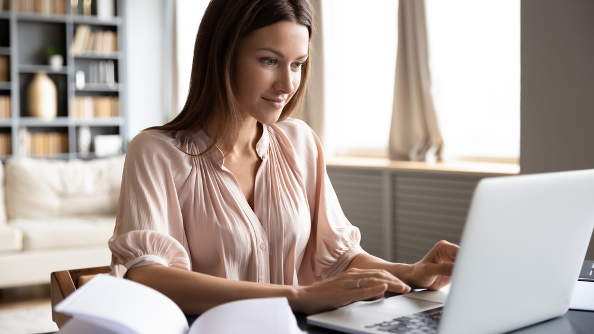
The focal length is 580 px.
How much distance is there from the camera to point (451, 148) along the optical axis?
3637 mm

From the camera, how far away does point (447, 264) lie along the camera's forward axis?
3.23ft

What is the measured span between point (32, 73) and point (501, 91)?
4.81 metres

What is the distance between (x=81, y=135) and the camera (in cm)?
615

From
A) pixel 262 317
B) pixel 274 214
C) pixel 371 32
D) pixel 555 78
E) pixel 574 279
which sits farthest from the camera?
pixel 371 32

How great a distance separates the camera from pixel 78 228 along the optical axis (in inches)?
145

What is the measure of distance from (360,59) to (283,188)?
3.15 m

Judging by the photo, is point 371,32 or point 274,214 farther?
point 371,32

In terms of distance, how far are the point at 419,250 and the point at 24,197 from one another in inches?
103

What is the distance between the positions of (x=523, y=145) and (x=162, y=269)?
2148 millimetres

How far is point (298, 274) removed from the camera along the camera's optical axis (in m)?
1.44

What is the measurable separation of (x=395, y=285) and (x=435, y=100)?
2.84m

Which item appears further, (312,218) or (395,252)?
(395,252)

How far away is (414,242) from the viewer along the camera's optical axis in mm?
3393

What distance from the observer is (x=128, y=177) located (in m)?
1.17

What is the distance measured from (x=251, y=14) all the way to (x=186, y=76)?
531cm

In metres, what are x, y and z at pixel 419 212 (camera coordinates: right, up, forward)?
(0.71, -0.26, 3.36)

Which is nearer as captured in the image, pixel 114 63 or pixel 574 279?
pixel 574 279

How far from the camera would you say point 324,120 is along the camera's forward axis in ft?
14.4

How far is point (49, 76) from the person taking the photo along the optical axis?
615 centimetres

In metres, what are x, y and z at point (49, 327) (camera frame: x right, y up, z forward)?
(-1.30, -0.84, 3.04)

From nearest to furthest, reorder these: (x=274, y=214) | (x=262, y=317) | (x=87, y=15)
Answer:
(x=262, y=317), (x=274, y=214), (x=87, y=15)

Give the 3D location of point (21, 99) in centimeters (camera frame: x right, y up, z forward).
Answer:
(-285, 69, 598)
